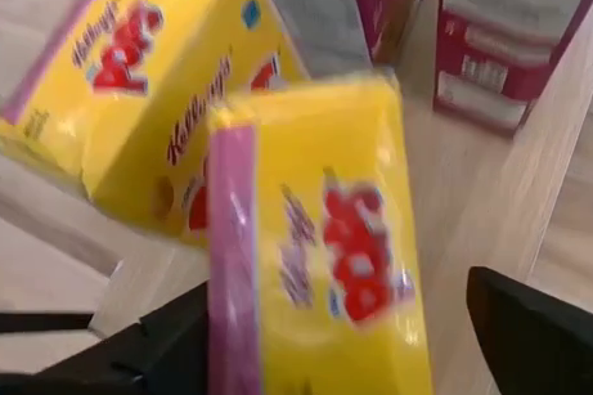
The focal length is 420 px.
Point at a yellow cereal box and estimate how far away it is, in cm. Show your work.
Position in the image: (319, 259)
Endpoints: (210, 259), (417, 259)
Span in the image = 417 - 210 = 207 px
Real span: about 3.8 cm
Distance = focal length * real span / span in the image = 420 * 3.8 / 207 = 7.7 cm
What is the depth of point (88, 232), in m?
0.297
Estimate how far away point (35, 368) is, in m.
0.282
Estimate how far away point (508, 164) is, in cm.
19.4
